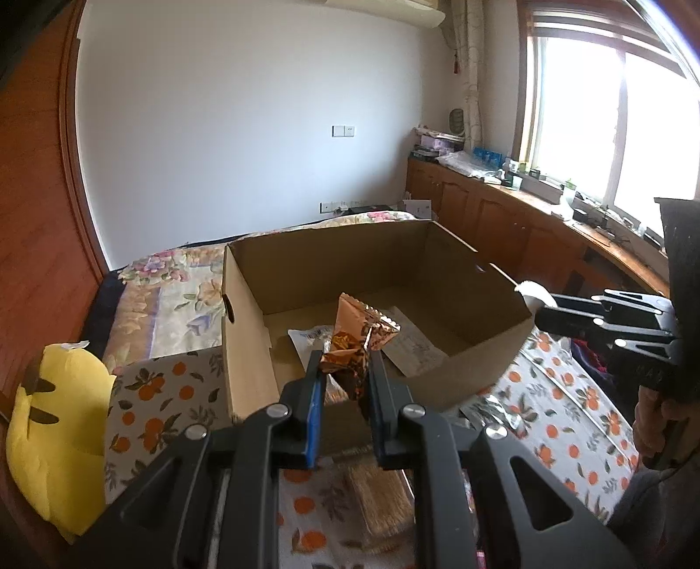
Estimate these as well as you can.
- For this image, determine the depth of the crumpled copper foil snack packet @ (357, 336). Use centimeters.
- 11.8 cm
- For this image, determine the depth of the tan cracker pack @ (376, 494). Use centimeters.
- 18.4 cm
- For this image, determine the depth of the orange-print cloth @ (152, 394). Use centimeters.
- 25.4 cm
- For this image, determine the depth of the surface at (551, 147). Use centimeters.
- 127.4 cm
